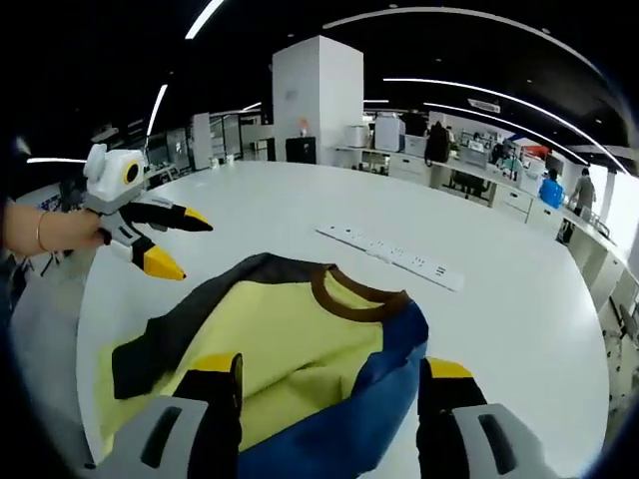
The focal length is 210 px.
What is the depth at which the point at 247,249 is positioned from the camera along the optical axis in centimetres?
38.2

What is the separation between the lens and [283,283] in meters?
0.300

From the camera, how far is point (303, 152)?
2.425 meters

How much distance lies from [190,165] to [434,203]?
6317 mm

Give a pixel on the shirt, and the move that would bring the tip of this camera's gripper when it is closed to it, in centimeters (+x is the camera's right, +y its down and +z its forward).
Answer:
(290, 339), offset (-5.2, 3.4, 9.2)

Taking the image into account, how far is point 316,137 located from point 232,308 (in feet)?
9.077

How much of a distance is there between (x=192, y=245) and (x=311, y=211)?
304 millimetres

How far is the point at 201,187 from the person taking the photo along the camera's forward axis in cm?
88.4

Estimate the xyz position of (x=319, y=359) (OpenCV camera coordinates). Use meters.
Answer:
(-0.008, 0.101, 0.197)

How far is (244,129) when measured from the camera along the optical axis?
508.0 centimetres

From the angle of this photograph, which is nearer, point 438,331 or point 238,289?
point 438,331

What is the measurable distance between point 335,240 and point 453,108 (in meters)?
6.342

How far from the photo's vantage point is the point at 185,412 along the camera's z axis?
4.7 cm

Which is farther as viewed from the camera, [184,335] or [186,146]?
[186,146]

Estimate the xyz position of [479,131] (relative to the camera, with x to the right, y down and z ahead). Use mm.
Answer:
(4099, -3444, 3757)

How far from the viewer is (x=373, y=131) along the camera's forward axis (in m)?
2.050

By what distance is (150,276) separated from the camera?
1.021 feet
